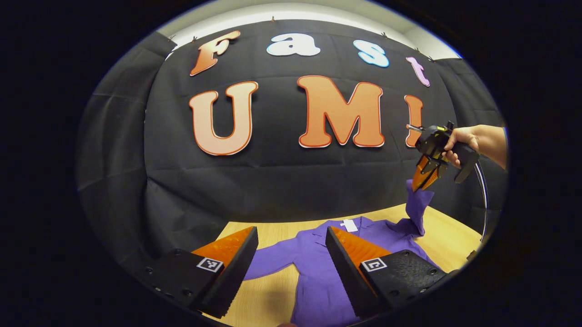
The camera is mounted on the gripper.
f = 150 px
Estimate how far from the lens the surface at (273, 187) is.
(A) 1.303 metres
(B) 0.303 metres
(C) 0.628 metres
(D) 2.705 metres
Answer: (C) 0.628 metres
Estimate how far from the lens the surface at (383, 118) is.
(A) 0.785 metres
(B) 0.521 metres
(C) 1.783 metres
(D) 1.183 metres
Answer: (B) 0.521 metres
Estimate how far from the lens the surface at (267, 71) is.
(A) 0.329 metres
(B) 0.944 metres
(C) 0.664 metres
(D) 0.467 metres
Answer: (D) 0.467 metres
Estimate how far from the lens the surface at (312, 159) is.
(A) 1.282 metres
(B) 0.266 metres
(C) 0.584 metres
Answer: (C) 0.584 metres
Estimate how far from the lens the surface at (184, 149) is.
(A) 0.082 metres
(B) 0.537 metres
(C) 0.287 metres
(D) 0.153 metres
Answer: (B) 0.537 metres
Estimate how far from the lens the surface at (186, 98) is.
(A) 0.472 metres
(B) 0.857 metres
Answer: (A) 0.472 metres
